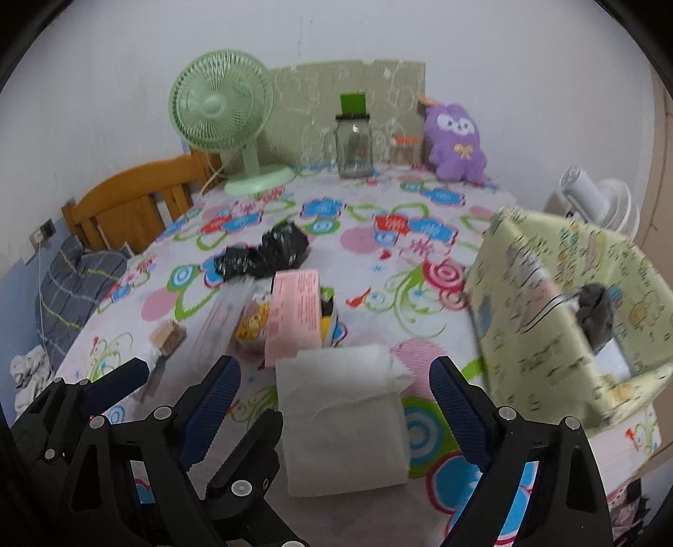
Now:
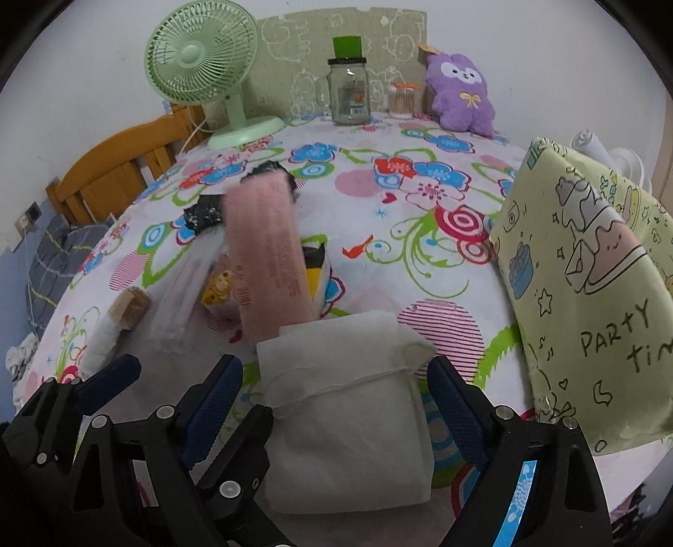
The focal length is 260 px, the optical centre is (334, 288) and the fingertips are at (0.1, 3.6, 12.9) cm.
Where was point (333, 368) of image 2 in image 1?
[338, 387]
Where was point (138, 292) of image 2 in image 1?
[176, 325]
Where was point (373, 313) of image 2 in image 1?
[371, 345]
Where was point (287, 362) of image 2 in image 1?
[300, 380]
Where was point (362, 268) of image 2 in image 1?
[361, 315]
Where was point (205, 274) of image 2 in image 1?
[238, 316]
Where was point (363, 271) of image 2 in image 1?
[361, 317]
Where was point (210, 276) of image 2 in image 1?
[242, 318]
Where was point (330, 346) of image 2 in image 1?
[336, 372]
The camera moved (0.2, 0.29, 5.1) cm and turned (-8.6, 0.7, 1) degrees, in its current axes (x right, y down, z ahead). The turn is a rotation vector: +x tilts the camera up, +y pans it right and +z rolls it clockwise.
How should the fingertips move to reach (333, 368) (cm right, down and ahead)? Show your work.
In image 1: (338, 387)
Lens distortion: too large to triangulate
Depth by eye ≈ 10.3 cm
Right of the camera = (x - centre x) * depth / focal length = (333 - 334) * 10.3 / 260 = 0.0 cm
Down from the camera = (y - centre y) * depth / focal length = (368 - 288) * 10.3 / 260 = 3.2 cm
Offset = (right, down, depth) - fingertips = (0.0, 3.2, 10.3) - (0.1, 3.6, 12.9) = (-0.1, -0.4, -2.6) cm
Between the fingers? maybe
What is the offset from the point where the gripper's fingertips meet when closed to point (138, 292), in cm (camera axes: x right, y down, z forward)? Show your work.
In image 1: (176, 325)
Lens distortion: too large to triangulate
Depth by eye ≈ 16.0 cm
Right of the camera ≈ -15.3 cm
Down from the camera ≈ 0.3 cm
Offset = (right, down, depth) - fingertips = (-15.3, 0.3, 16.0) - (0.1, 3.6, 12.9) = (-15.4, -3.3, 3.1) cm
Between the fingers? no
